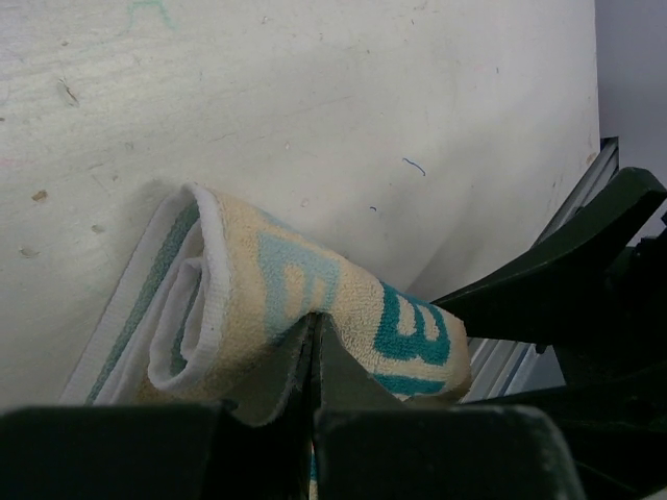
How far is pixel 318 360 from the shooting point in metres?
0.099

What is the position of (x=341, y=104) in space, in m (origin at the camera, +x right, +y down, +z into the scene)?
(0.000, -0.069, 0.188)

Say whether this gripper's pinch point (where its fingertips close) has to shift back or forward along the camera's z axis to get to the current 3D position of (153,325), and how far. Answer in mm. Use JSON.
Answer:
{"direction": "back", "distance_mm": 19}

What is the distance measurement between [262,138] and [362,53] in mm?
76

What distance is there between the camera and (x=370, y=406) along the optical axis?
72 mm

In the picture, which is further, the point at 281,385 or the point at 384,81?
the point at 384,81

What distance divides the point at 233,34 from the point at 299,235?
7.7 centimetres

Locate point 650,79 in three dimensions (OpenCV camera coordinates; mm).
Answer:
(411, -230, 532)

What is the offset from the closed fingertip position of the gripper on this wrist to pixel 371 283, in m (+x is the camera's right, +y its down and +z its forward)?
(0.020, -0.013, 0.008)

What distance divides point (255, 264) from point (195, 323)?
0.084ft

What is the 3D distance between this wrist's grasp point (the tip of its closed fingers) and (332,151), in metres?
0.081

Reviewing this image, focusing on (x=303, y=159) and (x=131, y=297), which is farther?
(x=303, y=159)

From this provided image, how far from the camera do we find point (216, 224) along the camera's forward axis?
0.395ft

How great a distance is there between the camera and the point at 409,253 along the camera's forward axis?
235 mm

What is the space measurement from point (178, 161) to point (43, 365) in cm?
7.2

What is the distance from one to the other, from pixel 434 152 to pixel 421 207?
36 millimetres

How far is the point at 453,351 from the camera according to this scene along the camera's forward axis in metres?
0.177

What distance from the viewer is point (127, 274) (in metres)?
0.125

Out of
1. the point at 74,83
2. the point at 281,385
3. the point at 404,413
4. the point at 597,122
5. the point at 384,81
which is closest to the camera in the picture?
the point at 404,413

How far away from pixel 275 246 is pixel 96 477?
0.105 meters

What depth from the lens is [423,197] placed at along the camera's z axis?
242 millimetres

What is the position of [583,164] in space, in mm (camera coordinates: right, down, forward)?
(296, -109, 491)

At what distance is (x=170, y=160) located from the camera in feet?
0.435

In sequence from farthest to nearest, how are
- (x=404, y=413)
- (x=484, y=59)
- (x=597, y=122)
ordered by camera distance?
(x=597, y=122) → (x=484, y=59) → (x=404, y=413)

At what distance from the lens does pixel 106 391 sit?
0.123 metres

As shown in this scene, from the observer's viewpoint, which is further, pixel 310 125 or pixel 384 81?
pixel 384 81

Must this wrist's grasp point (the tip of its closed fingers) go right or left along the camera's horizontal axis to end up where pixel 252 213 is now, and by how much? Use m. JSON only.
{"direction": "left", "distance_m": 0.021}
